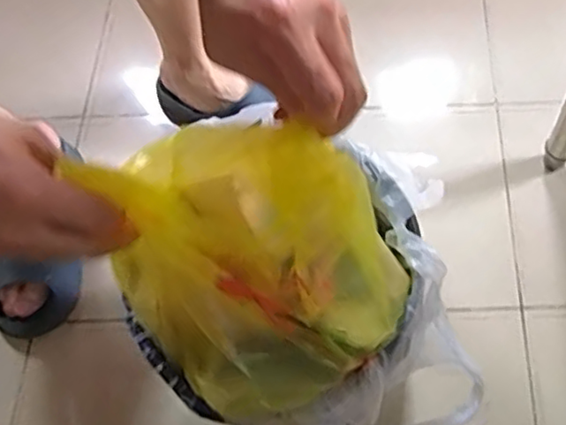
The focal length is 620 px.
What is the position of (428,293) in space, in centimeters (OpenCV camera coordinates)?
(12.3, 6.9, 51.4)

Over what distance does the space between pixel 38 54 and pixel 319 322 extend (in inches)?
30.53

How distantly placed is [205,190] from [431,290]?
212 millimetres

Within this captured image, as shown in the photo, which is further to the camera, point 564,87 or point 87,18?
point 87,18

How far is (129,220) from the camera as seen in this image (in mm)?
397

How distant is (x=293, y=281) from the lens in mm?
397

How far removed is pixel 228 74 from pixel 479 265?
0.40 metres

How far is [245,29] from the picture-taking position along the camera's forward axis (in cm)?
32.6

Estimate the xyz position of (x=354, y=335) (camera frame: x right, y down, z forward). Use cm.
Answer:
(5.2, 8.8, 44.6)

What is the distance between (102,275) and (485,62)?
0.60 meters

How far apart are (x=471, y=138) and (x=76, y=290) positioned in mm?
550

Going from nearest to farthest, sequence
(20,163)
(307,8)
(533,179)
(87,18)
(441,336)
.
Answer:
(307,8) < (20,163) < (441,336) < (533,179) < (87,18)

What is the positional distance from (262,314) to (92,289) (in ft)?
1.51

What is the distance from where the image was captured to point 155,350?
1.703 ft

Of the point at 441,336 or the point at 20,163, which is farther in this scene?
the point at 441,336

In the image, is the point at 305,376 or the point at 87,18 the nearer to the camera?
the point at 305,376

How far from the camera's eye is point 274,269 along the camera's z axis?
411 millimetres

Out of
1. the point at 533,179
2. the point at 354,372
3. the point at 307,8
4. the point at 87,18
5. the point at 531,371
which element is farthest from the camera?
the point at 87,18

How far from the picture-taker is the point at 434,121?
87.8 centimetres

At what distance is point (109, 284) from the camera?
2.709 ft

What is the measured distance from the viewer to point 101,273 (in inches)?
32.71

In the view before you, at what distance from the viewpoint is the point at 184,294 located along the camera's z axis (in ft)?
1.40

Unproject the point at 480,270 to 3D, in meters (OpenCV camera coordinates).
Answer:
(0.251, 0.075, 0.762)
